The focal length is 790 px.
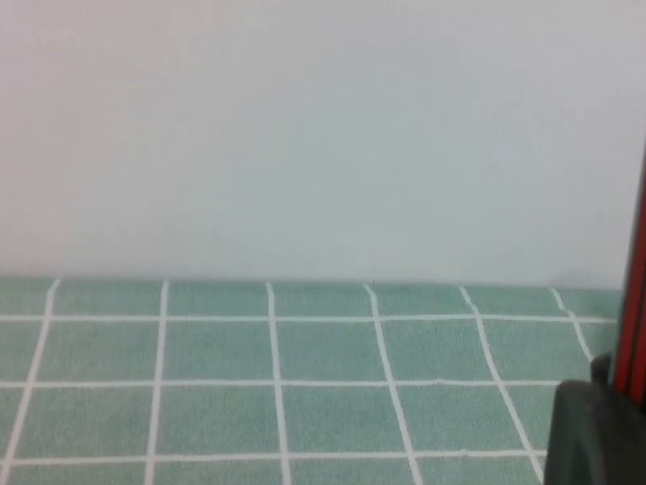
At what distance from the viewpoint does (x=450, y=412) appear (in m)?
0.329

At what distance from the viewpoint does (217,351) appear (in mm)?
350

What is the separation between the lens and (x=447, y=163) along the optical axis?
38.1cm

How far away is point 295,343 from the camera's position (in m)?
0.359

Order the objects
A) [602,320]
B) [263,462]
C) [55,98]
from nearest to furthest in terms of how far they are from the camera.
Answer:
[263,462], [55,98], [602,320]

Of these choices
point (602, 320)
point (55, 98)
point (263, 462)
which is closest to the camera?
point (263, 462)

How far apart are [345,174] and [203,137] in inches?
2.72

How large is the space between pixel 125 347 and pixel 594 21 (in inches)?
9.84

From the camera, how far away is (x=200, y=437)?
30.3 cm

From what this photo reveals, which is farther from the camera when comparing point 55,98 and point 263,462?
point 55,98

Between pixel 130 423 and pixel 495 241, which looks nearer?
pixel 130 423

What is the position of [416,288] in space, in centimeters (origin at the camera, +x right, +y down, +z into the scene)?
(4.9, 2.4, 41.1)

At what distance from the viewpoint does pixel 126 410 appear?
31.3cm

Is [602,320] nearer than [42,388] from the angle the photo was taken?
No

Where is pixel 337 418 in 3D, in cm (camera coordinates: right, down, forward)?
(0.6, 7.2, 31.9)

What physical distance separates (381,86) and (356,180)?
0.157ft

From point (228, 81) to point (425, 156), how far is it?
0.099 m

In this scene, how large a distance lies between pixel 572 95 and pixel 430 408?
159mm

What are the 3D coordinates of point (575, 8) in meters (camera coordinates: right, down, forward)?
(0.108, -0.100, 0.345)

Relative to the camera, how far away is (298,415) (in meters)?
0.319

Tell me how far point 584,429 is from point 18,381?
0.907 feet

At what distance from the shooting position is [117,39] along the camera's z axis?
334 millimetres

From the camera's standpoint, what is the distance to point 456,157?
380 millimetres
